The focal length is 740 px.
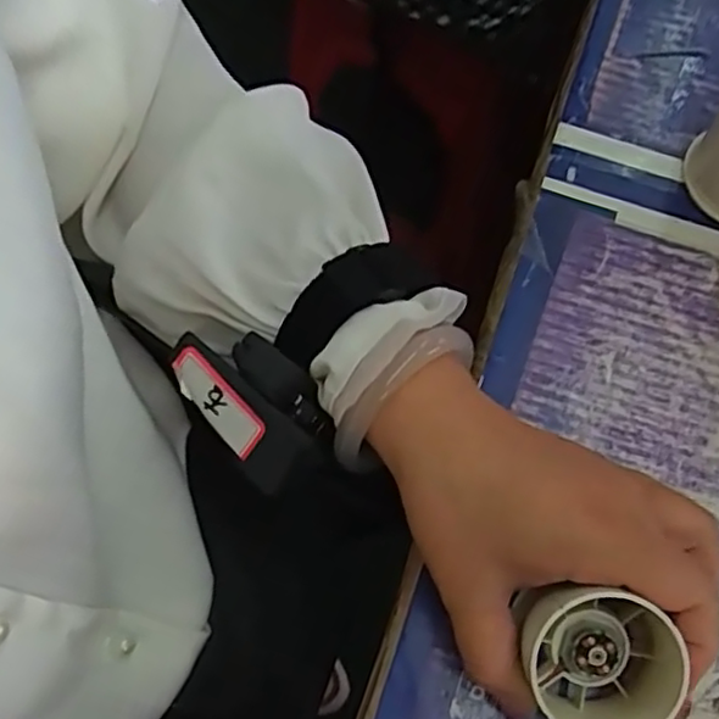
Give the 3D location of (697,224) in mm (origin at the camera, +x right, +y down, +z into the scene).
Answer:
(158, -61, 348)

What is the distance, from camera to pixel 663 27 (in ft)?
1.277

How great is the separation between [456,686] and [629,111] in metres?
0.281

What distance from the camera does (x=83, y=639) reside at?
267 millimetres

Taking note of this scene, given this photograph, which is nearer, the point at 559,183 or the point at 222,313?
the point at 222,313

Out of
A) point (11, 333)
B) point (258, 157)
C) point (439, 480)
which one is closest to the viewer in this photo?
point (11, 333)

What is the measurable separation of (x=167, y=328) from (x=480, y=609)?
0.176 m

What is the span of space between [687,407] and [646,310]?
4.8cm

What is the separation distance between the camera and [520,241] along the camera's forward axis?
0.348 m

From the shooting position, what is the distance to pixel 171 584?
0.310m

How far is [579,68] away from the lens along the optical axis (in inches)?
14.99

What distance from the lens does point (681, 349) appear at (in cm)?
32.3

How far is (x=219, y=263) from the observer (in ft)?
0.970

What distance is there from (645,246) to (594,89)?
0.087 meters

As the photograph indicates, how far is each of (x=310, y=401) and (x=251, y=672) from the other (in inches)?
5.53

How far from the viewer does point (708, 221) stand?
1.139 ft

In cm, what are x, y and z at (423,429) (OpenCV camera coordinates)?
(2.3, 2.6, 26.4)

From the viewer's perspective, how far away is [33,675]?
0.796 feet

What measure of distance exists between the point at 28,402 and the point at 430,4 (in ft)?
1.827

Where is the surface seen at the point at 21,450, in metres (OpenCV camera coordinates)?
(-0.098, 0.028, 0.219)

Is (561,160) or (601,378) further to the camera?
(561,160)

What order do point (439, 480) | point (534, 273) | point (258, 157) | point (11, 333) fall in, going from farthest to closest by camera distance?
point (534, 273) > point (258, 157) > point (439, 480) > point (11, 333)

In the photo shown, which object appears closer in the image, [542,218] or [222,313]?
[222,313]
